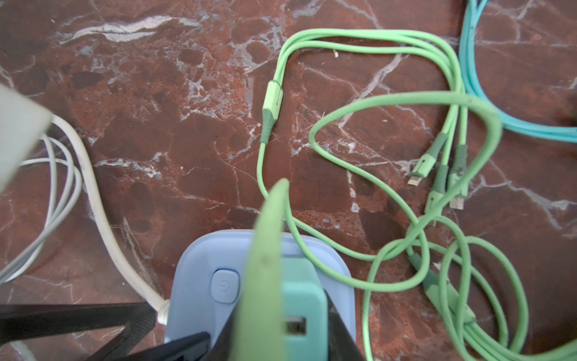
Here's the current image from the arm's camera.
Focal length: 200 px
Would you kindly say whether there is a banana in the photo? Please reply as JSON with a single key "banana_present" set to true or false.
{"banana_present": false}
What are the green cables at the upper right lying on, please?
A reddish-brown, marble-like surface
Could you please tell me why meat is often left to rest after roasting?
Resting lets the juices settle back through the meat, so less is lost when it is carved.
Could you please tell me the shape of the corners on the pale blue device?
The corners of the pale blue device are rounded.
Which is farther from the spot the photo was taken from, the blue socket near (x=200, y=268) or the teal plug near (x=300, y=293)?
blue socket
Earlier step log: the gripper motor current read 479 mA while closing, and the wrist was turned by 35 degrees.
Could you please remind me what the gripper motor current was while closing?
The gripper motor current was 479 mA while closing.
